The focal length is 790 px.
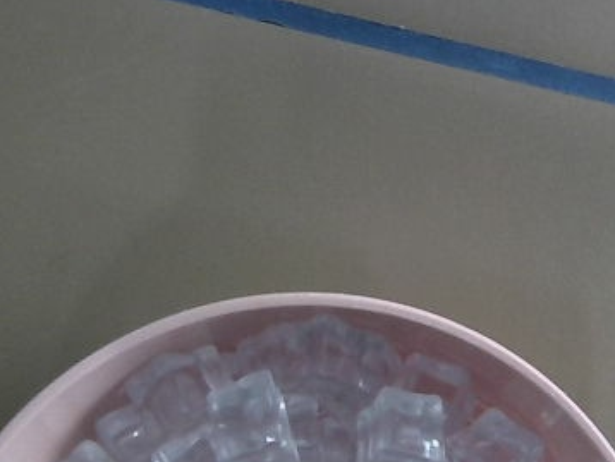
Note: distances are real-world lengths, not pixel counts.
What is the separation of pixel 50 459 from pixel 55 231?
98mm

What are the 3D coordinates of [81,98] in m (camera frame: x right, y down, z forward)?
(-0.085, -0.050, 0.316)

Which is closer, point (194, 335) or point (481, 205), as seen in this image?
point (194, 335)

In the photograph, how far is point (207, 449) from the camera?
0.24 meters

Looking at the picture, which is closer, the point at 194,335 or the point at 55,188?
the point at 194,335

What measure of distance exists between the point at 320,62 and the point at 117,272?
112mm

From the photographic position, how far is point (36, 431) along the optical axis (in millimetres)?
224

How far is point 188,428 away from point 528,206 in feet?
0.50

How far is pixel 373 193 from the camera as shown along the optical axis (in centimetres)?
30.8

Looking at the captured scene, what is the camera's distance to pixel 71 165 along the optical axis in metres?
0.32

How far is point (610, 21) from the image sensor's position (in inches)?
11.97

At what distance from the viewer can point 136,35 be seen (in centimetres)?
31.5

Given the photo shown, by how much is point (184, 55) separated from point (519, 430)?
186 millimetres

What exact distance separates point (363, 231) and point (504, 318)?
6.5 cm

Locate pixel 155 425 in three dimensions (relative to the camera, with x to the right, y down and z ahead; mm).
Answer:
(-46, 60, 251)

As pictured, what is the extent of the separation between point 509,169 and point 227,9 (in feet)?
0.41

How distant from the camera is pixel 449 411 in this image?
24.7cm

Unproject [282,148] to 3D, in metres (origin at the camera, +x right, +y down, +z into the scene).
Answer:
(-0.009, -0.032, 0.311)

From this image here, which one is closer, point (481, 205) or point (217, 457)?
point (217, 457)

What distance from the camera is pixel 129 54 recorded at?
1.035ft

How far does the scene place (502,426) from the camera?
246 millimetres
